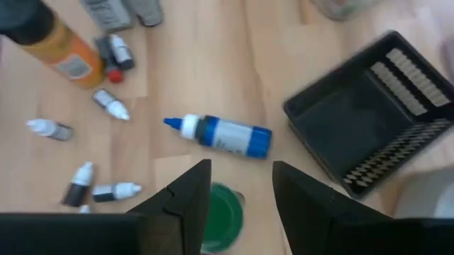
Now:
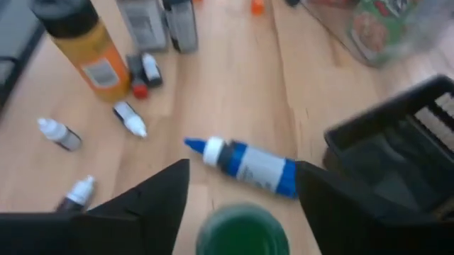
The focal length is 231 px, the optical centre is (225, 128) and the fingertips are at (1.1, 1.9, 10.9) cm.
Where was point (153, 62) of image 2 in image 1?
[122, 44]
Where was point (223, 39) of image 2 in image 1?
[189, 5]
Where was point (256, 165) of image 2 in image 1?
[227, 136]
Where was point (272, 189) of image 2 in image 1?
[243, 154]
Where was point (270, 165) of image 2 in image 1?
[240, 134]
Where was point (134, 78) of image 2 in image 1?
[106, 64]
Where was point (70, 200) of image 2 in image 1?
[76, 185]
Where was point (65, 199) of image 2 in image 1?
[71, 185]
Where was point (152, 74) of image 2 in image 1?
[123, 58]
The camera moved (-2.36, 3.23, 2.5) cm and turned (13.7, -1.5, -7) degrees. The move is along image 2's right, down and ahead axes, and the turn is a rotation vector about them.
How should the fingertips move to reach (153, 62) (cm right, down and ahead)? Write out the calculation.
In image 1: (122, 44)
Lens distortion: small
Without the rotation = (122, 44) rotated by (-13.7, 1.5, 7) degrees = (142, 92)
Parallax in y = 92 - 62 = 30 px
Pixels from centre = 92 - 128 = -36 px
Depth = (focal length * move down - pixels from centre * move ahead) / parallax = (231 * 3.23 - (-36) * 2.5) / 30 = (746.13 - (-90)) / 30 = 836.13 / 30 = 27.9 cm
Right of the camera = (x - centre x) * depth / focal length = (153 - 225) * 27.9 / 231 = -8.7 cm
Down from the camera = (y - centre y) * depth / focal length = (62 - 128) * 27.9 / 231 = -8.0 cm
Offset = (right, down, depth) - fingertips = (-8.7, -8.0, 27.9) - (1.1, 1.9, 10.9) = (-9.8, -9.9, 17.0) cm
If I closed now, would that point be between the fingertips? no
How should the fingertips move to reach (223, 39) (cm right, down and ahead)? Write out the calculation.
In image 1: (189, 5)
Lens distortion: small
Without the rotation = (189, 5) rotated by (-13.7, 1.5, 7) degrees = (209, 66)
Parallax in y = 66 - 39 = 27 px
Pixels from centre = 66 - 128 = -62 px
Depth = (focal length * move down - pixels from centre * move ahead) / parallax = (231 * 3.23 - (-62) * 2.5) / 27 = (746.13 - (-155)) / 27 = 901.13 / 27 = 33.4 cm
Right of the camera ~ -0.2 cm
Down from the camera ~ -13.0 cm
Offset = (right, down, depth) - fingertips = (-0.2, -13.0, 33.4) - (1.1, 1.9, 10.9) = (-1.3, -14.9, 22.5) cm
If I closed now, would that point be between the fingertips? no
